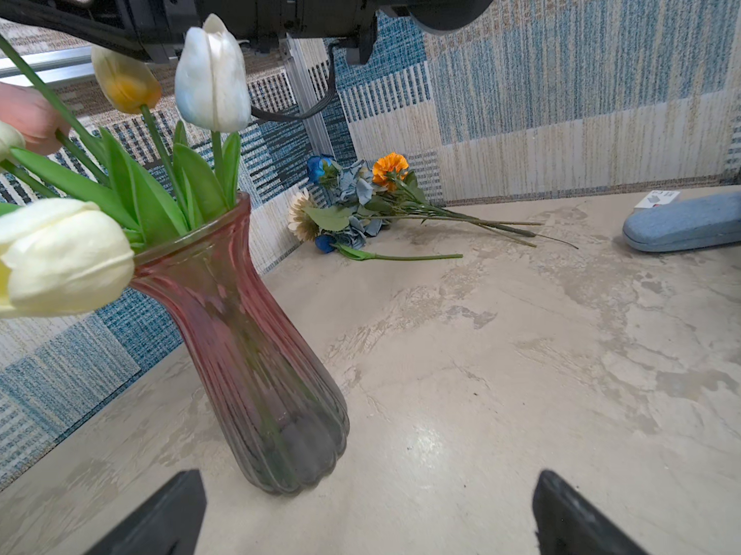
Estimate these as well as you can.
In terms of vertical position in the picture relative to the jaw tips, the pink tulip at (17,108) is further up.
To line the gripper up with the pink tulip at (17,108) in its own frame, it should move 18.8 cm left and 8.9 cm up.
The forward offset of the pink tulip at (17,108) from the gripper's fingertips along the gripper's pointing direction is 15.1 cm.
